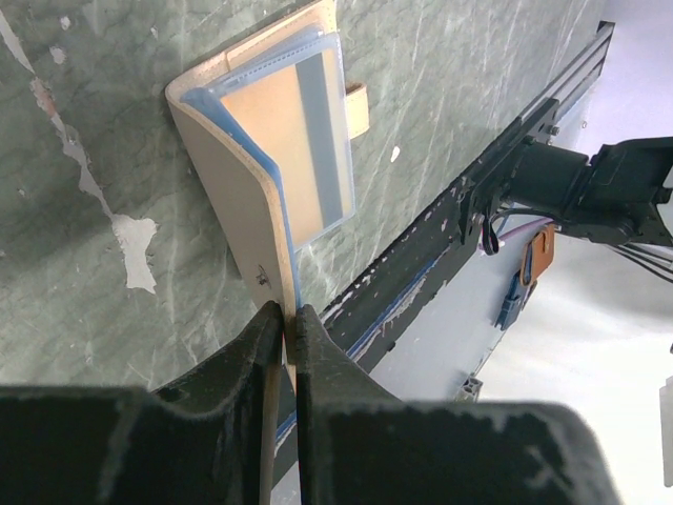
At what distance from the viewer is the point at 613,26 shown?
60.1 cm

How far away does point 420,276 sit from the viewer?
15.87 inches

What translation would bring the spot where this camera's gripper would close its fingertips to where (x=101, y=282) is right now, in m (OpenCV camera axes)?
(-0.069, -0.008, 0.010)

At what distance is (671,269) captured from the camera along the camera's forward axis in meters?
0.706

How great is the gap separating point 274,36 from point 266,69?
1.6cm

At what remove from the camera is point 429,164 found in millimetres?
336

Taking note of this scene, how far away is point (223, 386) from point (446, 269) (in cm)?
39.0

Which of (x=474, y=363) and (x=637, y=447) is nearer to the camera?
(x=474, y=363)

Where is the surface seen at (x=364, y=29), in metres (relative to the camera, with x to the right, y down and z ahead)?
(0.013, -0.107, 0.219)

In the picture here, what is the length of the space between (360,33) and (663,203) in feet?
0.938

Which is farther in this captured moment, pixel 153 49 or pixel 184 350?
pixel 184 350

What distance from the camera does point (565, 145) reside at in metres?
0.648

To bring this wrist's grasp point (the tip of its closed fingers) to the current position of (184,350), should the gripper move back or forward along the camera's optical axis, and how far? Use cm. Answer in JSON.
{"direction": "forward", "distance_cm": 6.0}

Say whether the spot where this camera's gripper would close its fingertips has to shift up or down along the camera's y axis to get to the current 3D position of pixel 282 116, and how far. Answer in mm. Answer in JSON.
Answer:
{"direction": "up", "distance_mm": 72}

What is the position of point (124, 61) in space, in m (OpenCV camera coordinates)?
(-0.065, -0.059, 0.135)

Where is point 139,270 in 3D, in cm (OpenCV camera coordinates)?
(-7.6, 0.7, 17.0)

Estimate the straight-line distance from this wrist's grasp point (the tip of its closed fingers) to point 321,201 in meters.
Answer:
0.083

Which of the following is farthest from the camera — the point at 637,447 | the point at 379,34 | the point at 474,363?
the point at 637,447

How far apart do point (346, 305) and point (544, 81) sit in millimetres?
328

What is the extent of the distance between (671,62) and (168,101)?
67.4 centimetres

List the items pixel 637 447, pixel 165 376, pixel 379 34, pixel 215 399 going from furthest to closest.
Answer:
1. pixel 637 447
2. pixel 379 34
3. pixel 165 376
4. pixel 215 399

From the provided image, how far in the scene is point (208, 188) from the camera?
0.521ft

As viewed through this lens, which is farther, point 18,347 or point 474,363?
point 474,363

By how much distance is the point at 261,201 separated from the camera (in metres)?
0.126

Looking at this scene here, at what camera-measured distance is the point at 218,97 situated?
0.153 metres

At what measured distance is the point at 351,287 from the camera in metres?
0.318

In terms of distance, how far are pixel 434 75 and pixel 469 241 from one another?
0.218 m
